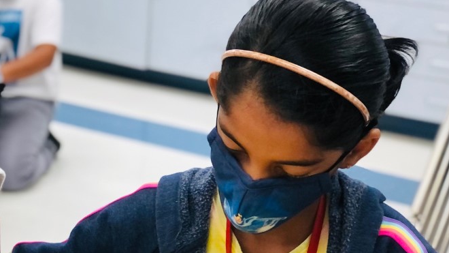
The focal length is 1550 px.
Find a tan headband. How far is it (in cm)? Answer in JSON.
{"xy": [305, 73], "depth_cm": 136.8}
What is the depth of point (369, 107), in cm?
140.7
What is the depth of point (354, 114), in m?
1.396
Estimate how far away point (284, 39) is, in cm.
138.6
